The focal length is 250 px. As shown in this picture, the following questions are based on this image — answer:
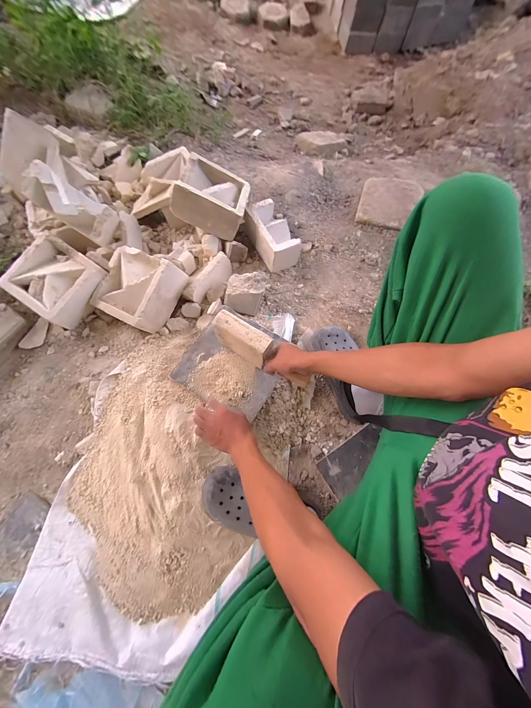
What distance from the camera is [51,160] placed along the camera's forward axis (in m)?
0.78

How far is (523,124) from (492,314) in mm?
1394

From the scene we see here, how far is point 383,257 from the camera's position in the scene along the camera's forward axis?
0.83 meters

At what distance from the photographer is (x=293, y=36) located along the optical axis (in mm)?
1637

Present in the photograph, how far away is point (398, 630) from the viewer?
6.56 inches

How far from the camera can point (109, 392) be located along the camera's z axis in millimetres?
653

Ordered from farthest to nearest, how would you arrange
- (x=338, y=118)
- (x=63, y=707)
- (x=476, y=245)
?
(x=338, y=118), (x=63, y=707), (x=476, y=245)

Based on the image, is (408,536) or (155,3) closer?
(408,536)

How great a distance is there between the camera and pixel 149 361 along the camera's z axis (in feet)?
2.18

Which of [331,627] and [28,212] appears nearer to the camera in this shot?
[331,627]

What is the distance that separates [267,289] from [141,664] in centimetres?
90.6

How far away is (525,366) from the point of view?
25.0 cm

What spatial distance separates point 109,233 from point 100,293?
0.17m

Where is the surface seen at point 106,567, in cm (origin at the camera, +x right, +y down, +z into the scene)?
(-34.6, 46.4, 54.1)

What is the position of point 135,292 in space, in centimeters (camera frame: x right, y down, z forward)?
(-35.9, -17.2, 69.2)

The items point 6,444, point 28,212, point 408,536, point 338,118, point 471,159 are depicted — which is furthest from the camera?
point 338,118

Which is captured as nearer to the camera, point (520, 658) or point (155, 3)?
point (520, 658)

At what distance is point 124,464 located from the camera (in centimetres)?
56.1

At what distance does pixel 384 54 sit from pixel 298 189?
1753 mm

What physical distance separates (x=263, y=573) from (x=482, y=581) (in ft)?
0.67

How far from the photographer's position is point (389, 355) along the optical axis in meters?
0.38

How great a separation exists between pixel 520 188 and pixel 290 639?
1.40 meters

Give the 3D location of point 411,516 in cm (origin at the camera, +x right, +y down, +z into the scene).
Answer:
(17.2, 19.1, 29.5)
